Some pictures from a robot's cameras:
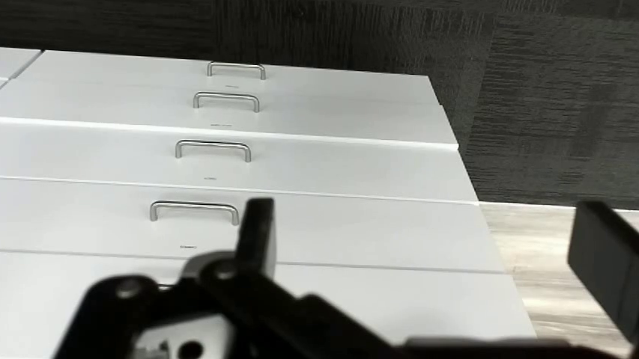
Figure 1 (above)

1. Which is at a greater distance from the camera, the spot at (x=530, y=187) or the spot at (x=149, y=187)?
The spot at (x=530, y=187)
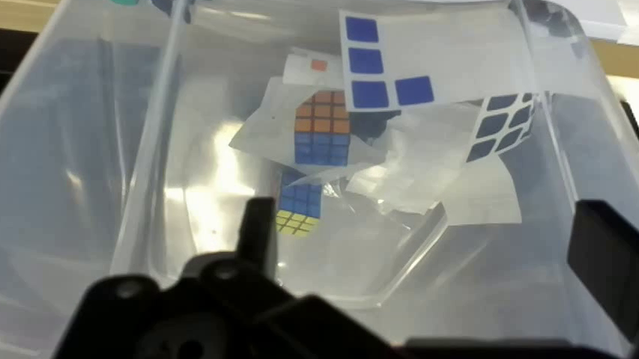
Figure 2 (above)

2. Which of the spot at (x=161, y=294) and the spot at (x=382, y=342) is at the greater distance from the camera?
The spot at (x=161, y=294)
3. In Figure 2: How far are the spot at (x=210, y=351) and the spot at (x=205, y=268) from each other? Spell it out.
Two centimetres
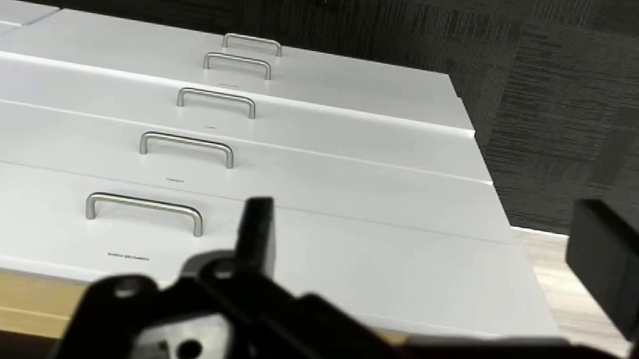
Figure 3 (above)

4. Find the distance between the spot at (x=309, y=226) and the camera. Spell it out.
Fifty-seven centimetres
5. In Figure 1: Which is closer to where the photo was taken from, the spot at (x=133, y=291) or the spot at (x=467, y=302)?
The spot at (x=133, y=291)
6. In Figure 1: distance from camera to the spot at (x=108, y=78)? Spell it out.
One hundred one centimetres
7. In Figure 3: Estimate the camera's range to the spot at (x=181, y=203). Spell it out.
Fifty-seven centimetres
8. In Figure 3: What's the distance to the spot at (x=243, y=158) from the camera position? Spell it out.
Sixty-seven centimetres
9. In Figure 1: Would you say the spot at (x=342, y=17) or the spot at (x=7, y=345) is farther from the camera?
The spot at (x=342, y=17)
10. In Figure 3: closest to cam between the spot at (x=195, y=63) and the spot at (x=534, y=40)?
The spot at (x=195, y=63)
